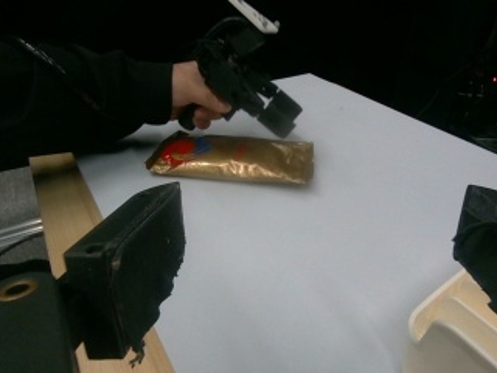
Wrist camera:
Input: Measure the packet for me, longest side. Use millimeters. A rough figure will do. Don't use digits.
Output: One hundred ninety-seven millimetres
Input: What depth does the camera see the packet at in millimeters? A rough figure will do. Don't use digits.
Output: Three hundred ninety-eight millimetres
